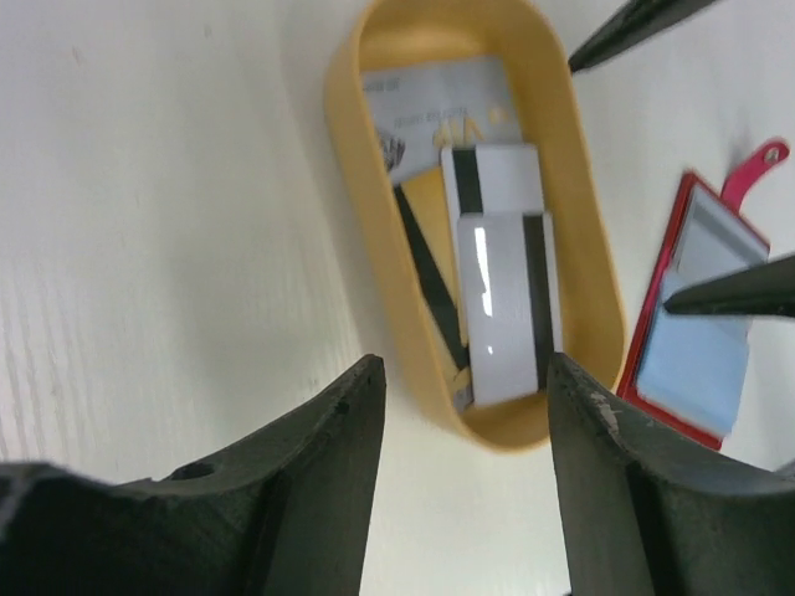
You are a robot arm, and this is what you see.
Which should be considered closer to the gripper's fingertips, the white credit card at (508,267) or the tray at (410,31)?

The white credit card.

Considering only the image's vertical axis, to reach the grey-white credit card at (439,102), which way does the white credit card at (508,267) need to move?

Up.

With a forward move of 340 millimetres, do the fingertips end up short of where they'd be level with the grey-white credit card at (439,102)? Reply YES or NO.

NO.

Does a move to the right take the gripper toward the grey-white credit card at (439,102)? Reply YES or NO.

NO.

